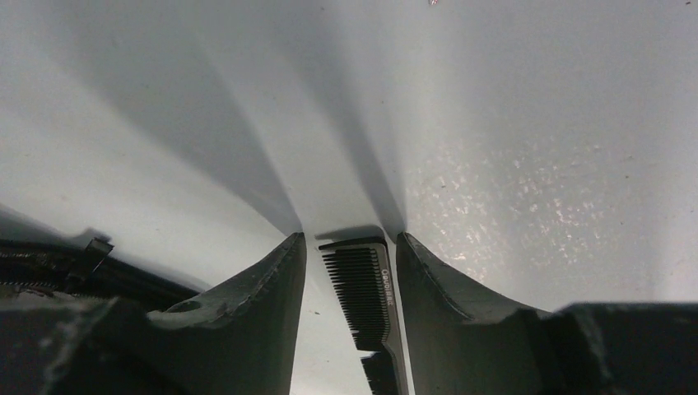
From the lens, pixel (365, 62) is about 10.1 cm away.
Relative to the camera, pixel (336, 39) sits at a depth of 9.7 cm.
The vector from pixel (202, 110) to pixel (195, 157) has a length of 2.0 cm.
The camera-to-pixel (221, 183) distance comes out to 13.1 cm.
